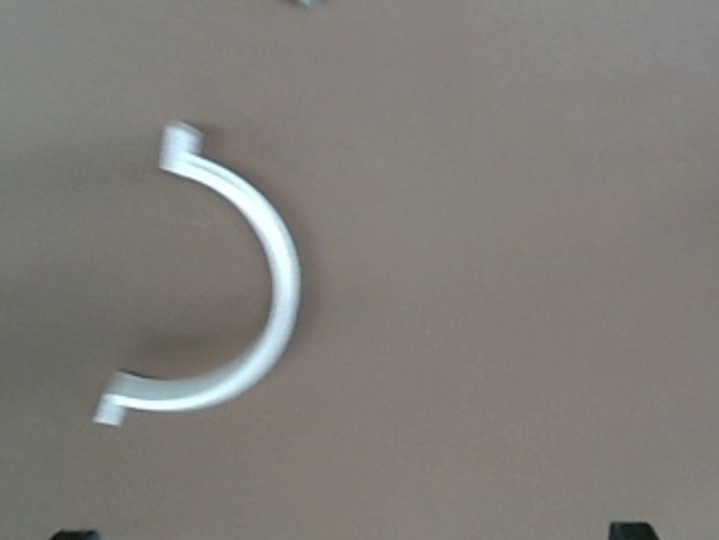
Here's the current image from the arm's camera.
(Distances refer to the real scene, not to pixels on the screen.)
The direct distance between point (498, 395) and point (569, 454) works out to 3 inches.
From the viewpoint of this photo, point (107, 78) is 20 inches away.
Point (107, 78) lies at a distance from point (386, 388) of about 10 inches.
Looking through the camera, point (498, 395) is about 22 inches away.
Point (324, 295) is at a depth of 21 inches.
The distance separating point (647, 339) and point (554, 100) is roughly 7 inches.
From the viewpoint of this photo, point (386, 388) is 22 inches away.
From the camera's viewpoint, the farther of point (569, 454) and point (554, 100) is point (569, 454).
